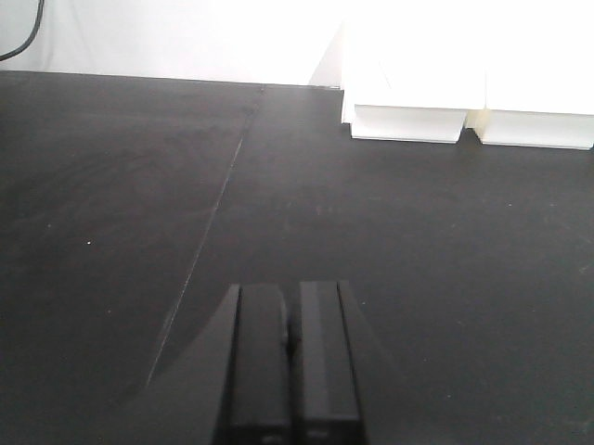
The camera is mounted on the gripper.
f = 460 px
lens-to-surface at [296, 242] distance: 39 centimeters.
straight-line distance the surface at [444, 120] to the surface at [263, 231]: 28 centimeters.
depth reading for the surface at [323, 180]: 48 centimeters.
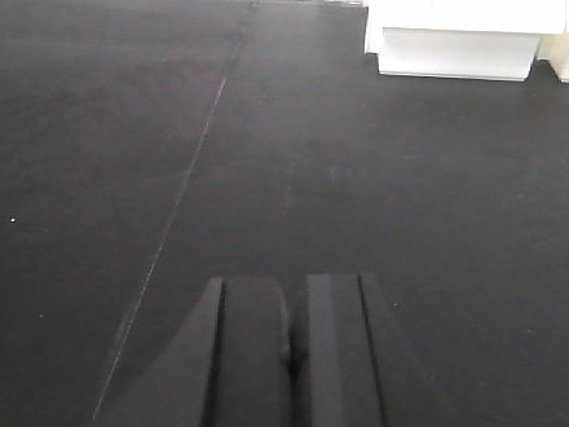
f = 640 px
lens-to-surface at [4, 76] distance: 55 centimeters.
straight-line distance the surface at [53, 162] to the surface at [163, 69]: 17 centimeters.
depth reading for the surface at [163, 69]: 57 centimeters.
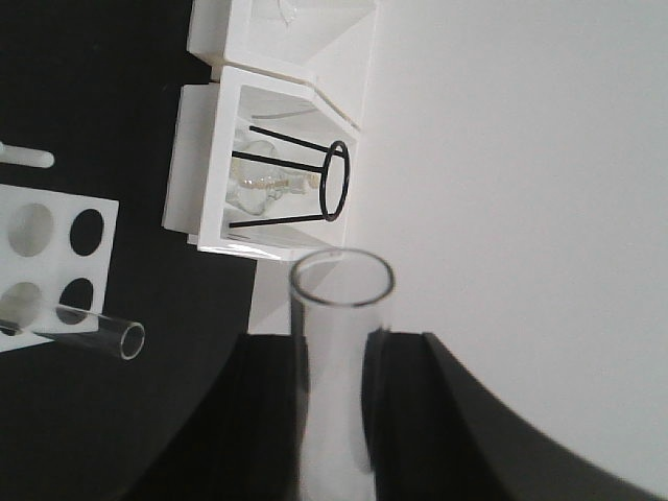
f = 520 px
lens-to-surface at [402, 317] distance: 62 centimeters.
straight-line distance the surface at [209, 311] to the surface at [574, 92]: 47 centimeters.
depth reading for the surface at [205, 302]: 58 centimeters.
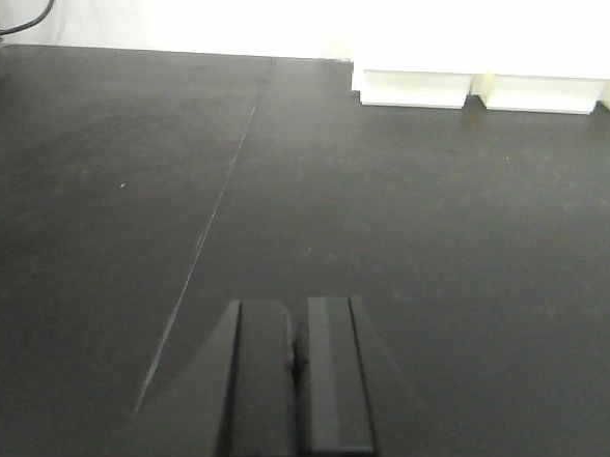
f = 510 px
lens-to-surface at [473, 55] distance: 61 centimeters.
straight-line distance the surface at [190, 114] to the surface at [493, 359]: 45 centimeters.
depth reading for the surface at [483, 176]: 50 centimeters.
